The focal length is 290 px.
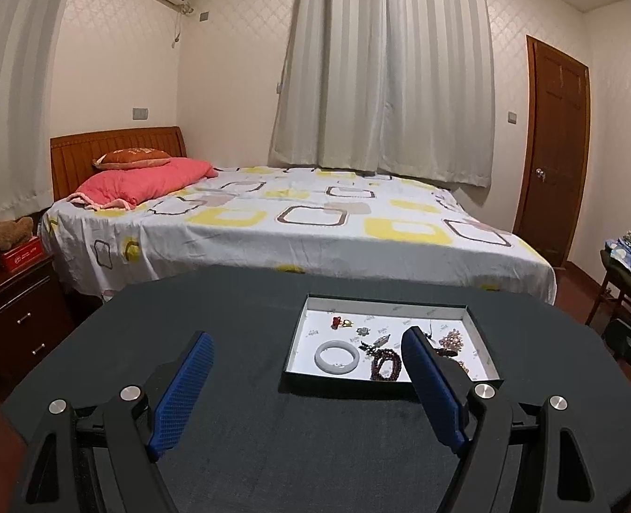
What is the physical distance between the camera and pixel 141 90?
1.552 m

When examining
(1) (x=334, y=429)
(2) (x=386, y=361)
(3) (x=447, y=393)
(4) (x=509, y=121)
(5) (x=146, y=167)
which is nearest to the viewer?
(3) (x=447, y=393)

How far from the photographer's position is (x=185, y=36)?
1.744 m

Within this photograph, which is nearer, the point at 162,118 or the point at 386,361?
the point at 386,361

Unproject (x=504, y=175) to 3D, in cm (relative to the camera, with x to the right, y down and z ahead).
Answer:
(153.4, -65.6, 188.5)

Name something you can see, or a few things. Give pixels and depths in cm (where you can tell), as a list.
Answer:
- nightstand (14, 306)
- pale bangle (337, 357)
- dark red bead bracelet (382, 364)
- shallow box (290, 360): 39.8 cm
- dark table (304, 460): 27.0 cm
- bed (294, 226): 84.5 cm

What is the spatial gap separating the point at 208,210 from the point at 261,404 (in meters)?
0.802

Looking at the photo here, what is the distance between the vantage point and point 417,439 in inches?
11.53

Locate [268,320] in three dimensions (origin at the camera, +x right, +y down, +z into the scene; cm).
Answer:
(-8.9, 12.2, 53.5)

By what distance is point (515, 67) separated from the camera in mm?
1504

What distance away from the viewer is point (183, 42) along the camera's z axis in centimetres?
176.8

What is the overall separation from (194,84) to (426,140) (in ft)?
6.248

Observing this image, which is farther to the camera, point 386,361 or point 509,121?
point 509,121

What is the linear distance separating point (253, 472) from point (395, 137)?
2052 millimetres

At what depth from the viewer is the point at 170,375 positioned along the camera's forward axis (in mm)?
83

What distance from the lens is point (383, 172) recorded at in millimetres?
2009

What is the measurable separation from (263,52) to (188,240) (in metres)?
1.827

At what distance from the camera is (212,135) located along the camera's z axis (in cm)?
209.8
